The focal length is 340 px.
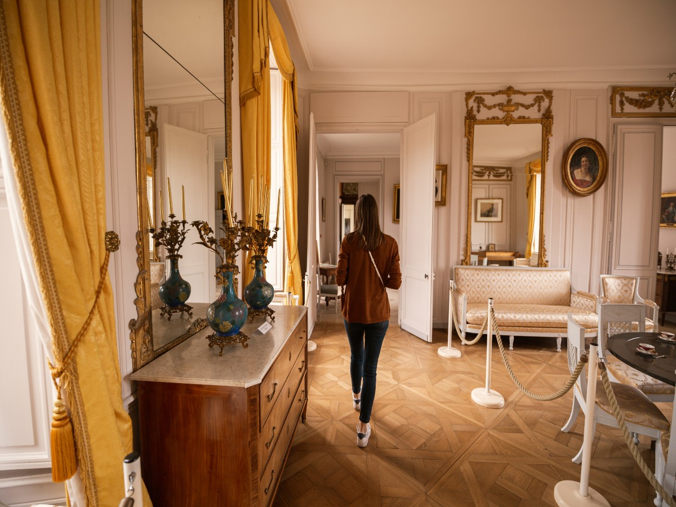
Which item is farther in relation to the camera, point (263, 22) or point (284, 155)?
point (284, 155)

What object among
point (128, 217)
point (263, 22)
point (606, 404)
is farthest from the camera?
point (263, 22)

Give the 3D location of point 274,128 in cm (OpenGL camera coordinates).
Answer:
(-68, 134, -364)

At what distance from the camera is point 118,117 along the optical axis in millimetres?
1132

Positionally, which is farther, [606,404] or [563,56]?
[563,56]

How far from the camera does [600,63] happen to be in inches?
162

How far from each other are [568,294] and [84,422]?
4.89 metres

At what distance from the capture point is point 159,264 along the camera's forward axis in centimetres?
141

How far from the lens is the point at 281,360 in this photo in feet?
5.16

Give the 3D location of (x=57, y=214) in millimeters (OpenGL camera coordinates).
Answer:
(-698, 97, -842)

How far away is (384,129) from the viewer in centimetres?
445

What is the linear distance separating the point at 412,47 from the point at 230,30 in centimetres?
253

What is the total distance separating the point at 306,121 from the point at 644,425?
4271 mm

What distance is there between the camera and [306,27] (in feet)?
11.3

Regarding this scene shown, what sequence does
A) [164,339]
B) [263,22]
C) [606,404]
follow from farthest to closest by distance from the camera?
[263,22]
[606,404]
[164,339]

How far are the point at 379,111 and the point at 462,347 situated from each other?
3.12 metres

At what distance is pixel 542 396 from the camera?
1892 millimetres

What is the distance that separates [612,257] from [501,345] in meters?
3.23

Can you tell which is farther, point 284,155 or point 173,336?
point 284,155

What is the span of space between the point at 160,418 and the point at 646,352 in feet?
7.82

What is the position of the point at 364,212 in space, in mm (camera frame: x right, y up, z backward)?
(152, 235, -1920)

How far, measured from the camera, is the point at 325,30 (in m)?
3.47

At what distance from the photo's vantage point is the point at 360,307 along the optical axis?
6.48ft
